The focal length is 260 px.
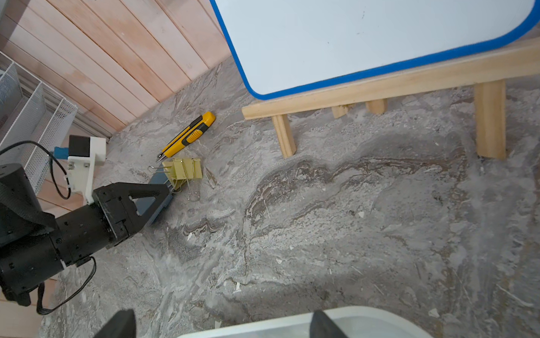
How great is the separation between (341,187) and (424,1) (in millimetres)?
160

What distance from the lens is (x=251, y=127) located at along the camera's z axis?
422 mm

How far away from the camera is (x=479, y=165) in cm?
24.4

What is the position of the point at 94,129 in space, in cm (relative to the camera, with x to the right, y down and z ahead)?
(-61.6, -13.1, 79.9)

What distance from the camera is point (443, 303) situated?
213 mm

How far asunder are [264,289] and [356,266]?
0.100 meters

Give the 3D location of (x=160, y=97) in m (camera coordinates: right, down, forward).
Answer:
(-0.333, -0.200, 0.723)

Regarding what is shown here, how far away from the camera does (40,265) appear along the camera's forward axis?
0.229 m

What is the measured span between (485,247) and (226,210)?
265 millimetres

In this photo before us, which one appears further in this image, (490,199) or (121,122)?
(121,122)

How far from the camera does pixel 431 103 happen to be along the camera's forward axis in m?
0.288

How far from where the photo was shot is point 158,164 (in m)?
0.543

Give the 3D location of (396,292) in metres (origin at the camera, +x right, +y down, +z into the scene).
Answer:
(0.100, 0.094, 0.229)

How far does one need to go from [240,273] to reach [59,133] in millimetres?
712

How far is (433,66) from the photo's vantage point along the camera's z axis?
198mm

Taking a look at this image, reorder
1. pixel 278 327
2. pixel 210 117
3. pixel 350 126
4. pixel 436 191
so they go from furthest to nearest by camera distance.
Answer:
pixel 210 117 > pixel 350 126 > pixel 436 191 > pixel 278 327

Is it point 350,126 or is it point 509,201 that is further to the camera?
point 350,126

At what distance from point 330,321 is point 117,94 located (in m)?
0.843

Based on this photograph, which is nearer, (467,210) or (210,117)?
(467,210)

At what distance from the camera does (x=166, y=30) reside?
0.565m

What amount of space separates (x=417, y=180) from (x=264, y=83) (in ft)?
0.562

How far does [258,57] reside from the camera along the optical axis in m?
0.269

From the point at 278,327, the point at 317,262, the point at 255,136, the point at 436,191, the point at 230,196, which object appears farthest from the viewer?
the point at 255,136
